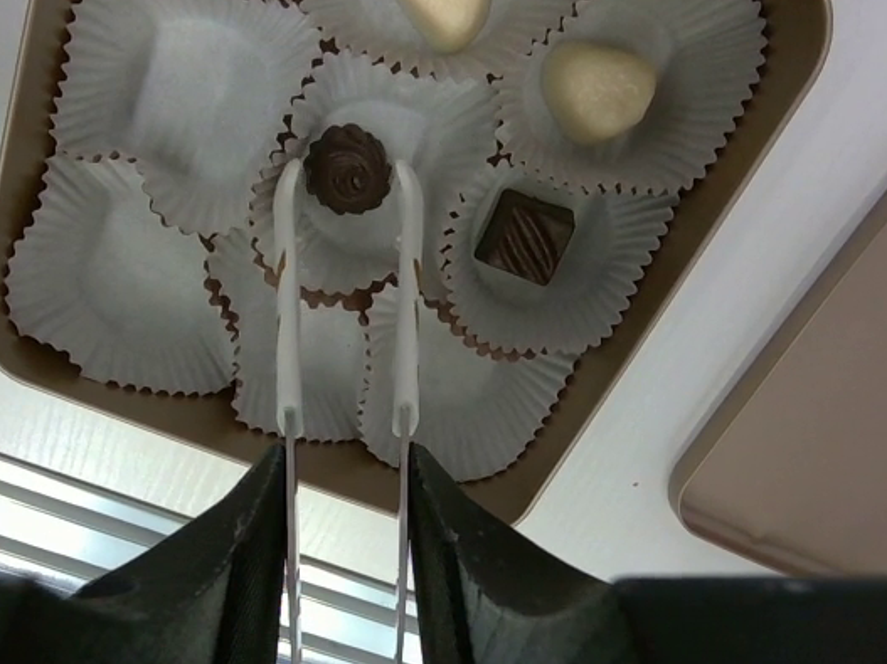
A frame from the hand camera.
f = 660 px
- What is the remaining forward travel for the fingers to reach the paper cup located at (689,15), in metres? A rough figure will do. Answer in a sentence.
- The approach-axis offset between the TCP and the paper cup located at (689,15) is 0.12 m.
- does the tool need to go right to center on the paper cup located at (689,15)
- Yes.
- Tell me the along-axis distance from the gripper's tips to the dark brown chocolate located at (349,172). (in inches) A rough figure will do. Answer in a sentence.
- Along where the gripper points, the separation between its tips and the dark brown chocolate located at (349,172) is 4 in.
